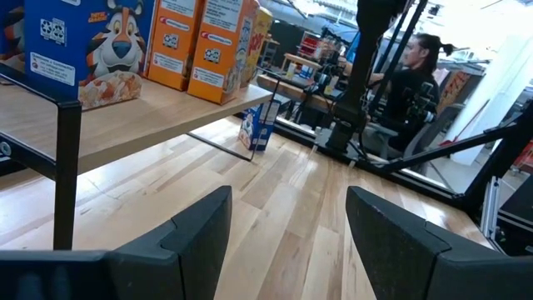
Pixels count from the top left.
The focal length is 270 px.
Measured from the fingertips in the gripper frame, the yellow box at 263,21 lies 1.9cm to the left, 10.4cm up and 36.0cm forward.
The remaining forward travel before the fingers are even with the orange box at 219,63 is 21.2cm.
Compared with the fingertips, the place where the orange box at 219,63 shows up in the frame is higher.
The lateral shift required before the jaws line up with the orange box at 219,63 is 6.4cm to the left.
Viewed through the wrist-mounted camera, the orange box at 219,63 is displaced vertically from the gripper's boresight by 4.6cm up.
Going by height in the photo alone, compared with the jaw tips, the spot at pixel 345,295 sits lower.
